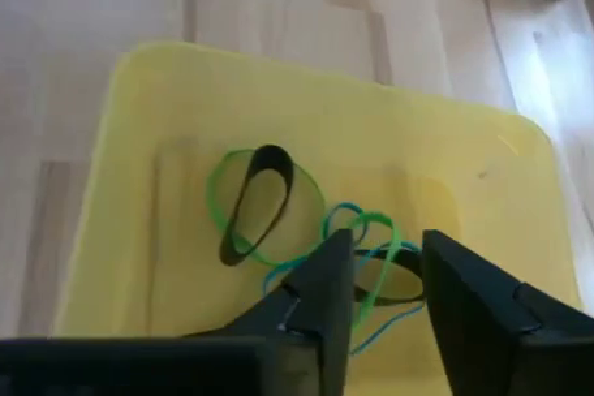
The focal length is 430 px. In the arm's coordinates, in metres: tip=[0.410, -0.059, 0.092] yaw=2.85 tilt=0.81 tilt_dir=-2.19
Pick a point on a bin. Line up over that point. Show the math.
Bin: at (464, 169)
Where the gripper would land: (309, 300)
Offset right in the picture ~ 0.080 m
Offset up in the picture ~ 0.071 m
Picture right, in the arm's axes = (cos(yaw), sin(yaw)) = (cos(2.85), sin(2.85)) = (-0.958, 0.287)
Picture up, in the arm's axes = (-sin(yaw), cos(yaw)) = (-0.287, -0.958)
Move = offset right * picture right + offset up * picture up = 0.080 * (-0.958, 0.287) + 0.071 * (-0.287, -0.958) = (-0.097, -0.045) m
New position = tip + move = (0.410, -0.059) + (-0.097, -0.045) = (0.313, -0.104) m
Length of the move = sqrt((-0.097)**2 + (-0.045)**2) = 0.107 m
Lined up already (within 0.02 m)? 0.107 >= 0.02, so no
